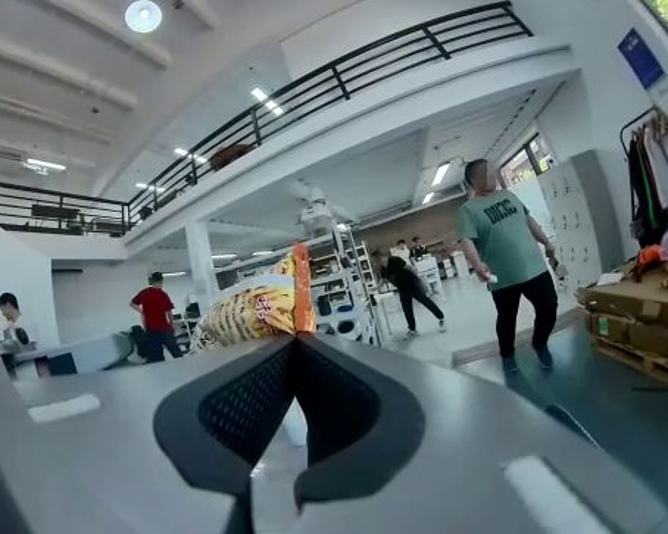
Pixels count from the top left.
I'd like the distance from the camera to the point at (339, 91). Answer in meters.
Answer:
2.203
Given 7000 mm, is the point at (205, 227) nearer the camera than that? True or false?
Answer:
True
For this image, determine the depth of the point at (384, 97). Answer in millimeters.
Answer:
1794
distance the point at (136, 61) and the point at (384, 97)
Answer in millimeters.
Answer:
5308
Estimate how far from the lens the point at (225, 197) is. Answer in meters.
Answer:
2.534
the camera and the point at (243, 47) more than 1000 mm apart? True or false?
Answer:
True
